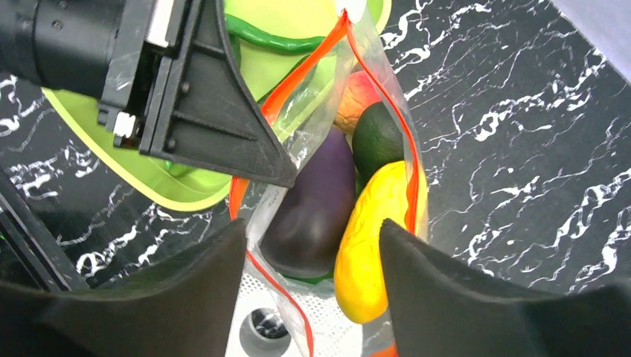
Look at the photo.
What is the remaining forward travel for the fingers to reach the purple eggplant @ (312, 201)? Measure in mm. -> 42
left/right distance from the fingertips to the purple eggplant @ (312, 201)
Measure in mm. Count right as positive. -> +6
